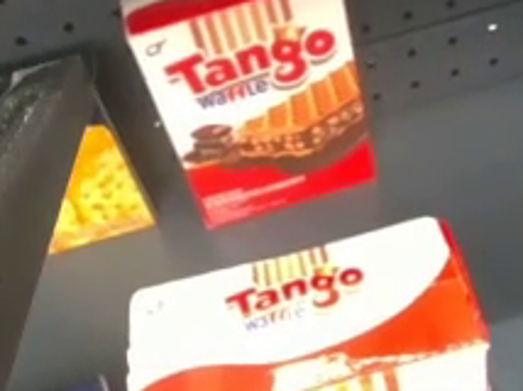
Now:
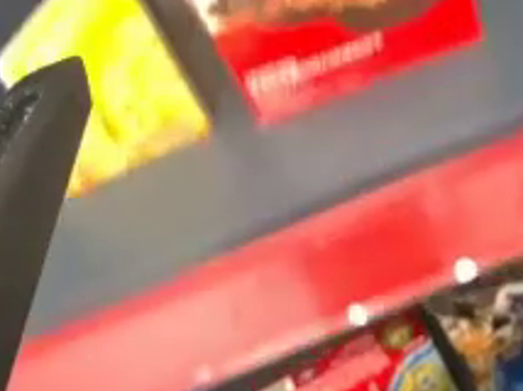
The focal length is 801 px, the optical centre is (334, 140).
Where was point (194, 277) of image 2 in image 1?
out of view
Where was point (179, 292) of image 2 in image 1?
out of view
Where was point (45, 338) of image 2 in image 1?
out of view
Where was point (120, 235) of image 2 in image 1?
out of view
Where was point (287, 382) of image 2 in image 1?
out of view
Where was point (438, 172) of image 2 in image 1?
out of view
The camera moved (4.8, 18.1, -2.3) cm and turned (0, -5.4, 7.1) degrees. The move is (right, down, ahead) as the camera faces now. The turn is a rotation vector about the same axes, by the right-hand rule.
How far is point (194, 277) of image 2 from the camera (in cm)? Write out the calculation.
Same point in image 1: out of view, so can't triangulate
Depth: about 28.8 cm
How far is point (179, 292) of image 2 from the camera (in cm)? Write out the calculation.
Same point in image 1: out of view, so can't triangulate
Depth: about 28.8 cm
